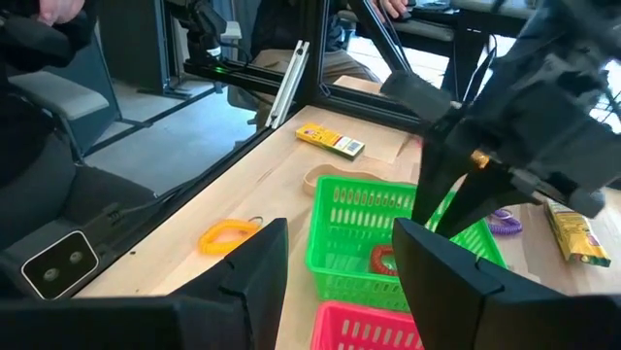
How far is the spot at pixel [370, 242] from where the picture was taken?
32.0 centimeters
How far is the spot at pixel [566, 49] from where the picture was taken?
19.5 centimeters
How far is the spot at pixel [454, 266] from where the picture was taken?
7.0 centimeters
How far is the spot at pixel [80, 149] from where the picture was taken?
174.0 centimeters
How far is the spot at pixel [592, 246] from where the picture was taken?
30.8 centimeters
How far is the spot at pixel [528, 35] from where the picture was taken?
21.1 centimeters
